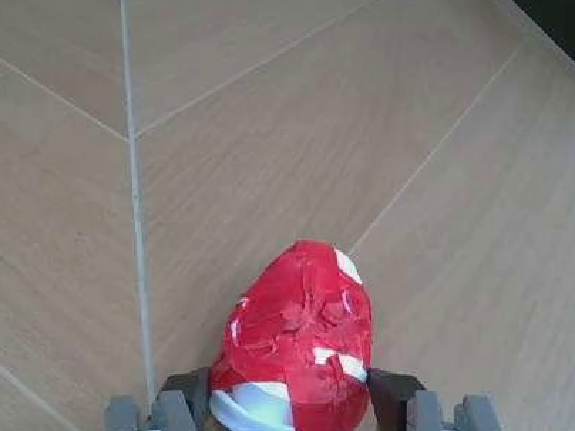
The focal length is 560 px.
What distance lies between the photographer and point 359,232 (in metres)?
0.314

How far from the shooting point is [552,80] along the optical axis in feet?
1.743

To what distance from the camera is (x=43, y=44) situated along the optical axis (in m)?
0.369

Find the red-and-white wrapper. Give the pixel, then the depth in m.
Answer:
[298,340], 0.190 m

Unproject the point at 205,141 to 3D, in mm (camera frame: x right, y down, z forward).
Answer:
(-49, -44, 338)

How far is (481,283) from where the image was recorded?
31.1cm

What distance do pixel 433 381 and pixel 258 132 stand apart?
18.6 cm

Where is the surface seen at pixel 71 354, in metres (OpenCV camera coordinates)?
(-0.087, 0.057, 0.218)

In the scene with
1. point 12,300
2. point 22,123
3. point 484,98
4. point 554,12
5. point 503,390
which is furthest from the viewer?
point 554,12

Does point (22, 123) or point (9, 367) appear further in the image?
point (22, 123)

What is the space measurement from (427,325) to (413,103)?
0.695 ft

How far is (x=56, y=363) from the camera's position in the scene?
0.214 metres

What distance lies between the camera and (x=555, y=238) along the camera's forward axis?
0.358m

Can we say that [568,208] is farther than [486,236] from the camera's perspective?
Yes

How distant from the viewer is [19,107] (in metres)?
0.318

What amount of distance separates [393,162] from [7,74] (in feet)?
0.811

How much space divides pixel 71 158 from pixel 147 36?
5.84 inches

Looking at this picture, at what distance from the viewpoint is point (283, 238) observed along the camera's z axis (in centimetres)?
29.6
